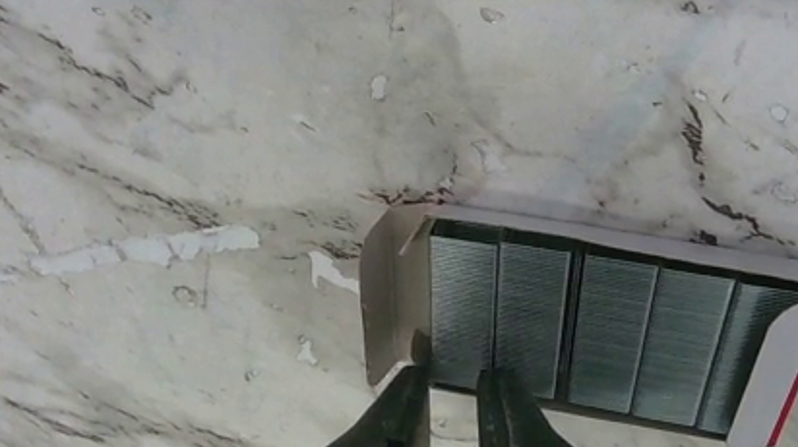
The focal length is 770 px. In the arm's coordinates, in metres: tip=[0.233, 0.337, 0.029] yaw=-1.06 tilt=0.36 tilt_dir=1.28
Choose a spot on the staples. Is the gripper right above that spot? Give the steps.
Staples: at (613, 329)
Going straight down, the gripper lands at: (460, 367)
Offset right in the picture ≈ 0.029 m
Offset up in the picture ≈ 0.015 m
Picture right, in the arm's axes = (cos(yaw), sin(yaw)) = (cos(-1.06), sin(-1.06)) = (0.489, -0.872)
Picture up, in the arm's axes = (-sin(yaw), cos(yaw)) = (0.872, 0.489)
Move = offset right * picture right + offset up * picture up = 0.029 * (0.489, -0.872) + 0.015 * (0.872, 0.489) = (0.027, -0.018) m
Target = tip + move = (0.233, 0.337) + (0.027, -0.018) = (0.260, 0.319) m
Length of the move = sqrt(0.027^2 + (-0.018)^2) = 0.032 m
Lined up (within 0.02 m)? 0.032 >= 0.02, so no
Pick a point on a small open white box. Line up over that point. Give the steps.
Small open white box: at (386, 285)
Going straight down, the gripper lands at: (460, 367)
Offset right in the picture ≈ -0.016 m
Offset up in the picture ≈ 0.015 m
Picture right, in the arm's axes = (cos(yaw), sin(yaw)) = (cos(-1.06), sin(-1.06)) = (0.489, -0.872)
Picture up, in the arm's axes = (-sin(yaw), cos(yaw)) = (0.872, 0.489)
Move = offset right * picture right + offset up * picture up = -0.016 * (0.489, -0.872) + 0.015 * (0.872, 0.489) = (0.005, 0.021) m
Target = tip + move = (0.233, 0.337) + (0.005, 0.021) = (0.238, 0.358) m
Length of the move = sqrt(0.005^2 + 0.021^2) = 0.022 m
Already lined up (within 0.02 m)? 0.022 >= 0.02, so no
